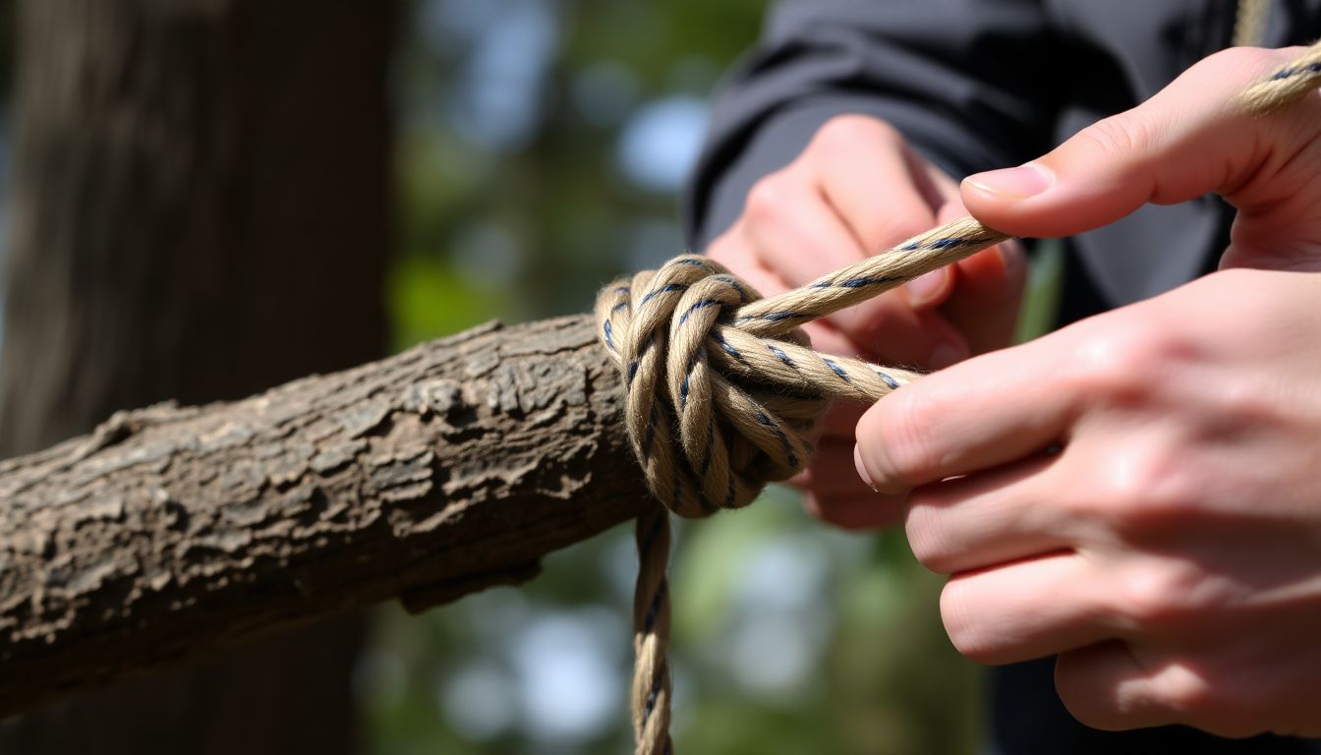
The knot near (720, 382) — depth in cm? The depth is 26.7 centimeters.
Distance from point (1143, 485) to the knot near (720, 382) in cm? Somewhere around 7.6 centimeters.
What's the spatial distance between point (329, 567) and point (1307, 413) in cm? Around 17.4 centimeters.
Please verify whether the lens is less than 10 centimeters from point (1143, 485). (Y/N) N
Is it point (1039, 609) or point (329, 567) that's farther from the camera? The farther one is point (329, 567).
